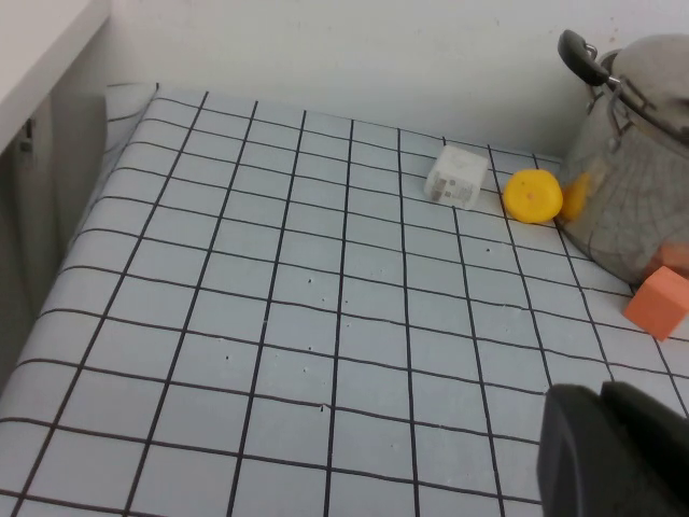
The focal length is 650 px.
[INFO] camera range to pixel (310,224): 0.496 m.
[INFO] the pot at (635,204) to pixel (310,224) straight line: 0.248 m.
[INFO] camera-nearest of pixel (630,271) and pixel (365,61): Pixel (630,271).
